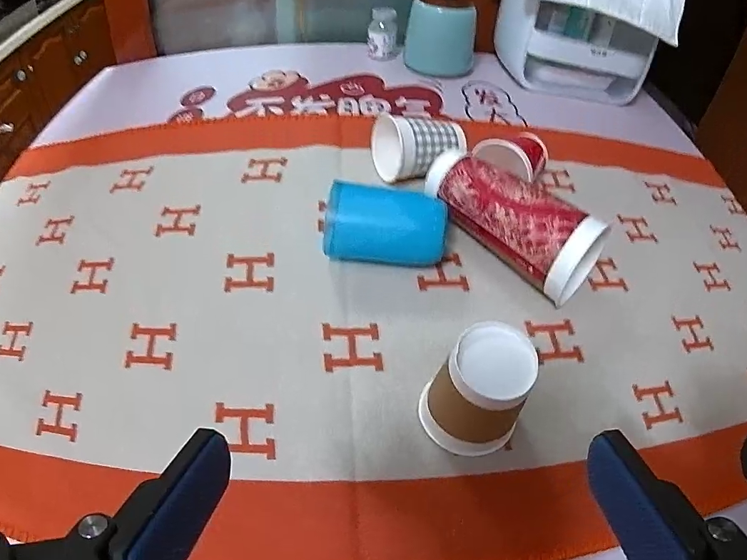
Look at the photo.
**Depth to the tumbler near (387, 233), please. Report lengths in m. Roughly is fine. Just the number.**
0.38

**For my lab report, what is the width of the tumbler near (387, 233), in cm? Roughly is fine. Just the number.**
7

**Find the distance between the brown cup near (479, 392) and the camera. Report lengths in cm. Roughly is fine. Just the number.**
26

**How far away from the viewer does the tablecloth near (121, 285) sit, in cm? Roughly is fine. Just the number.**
38

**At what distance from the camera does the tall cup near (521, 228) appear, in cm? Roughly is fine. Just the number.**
38

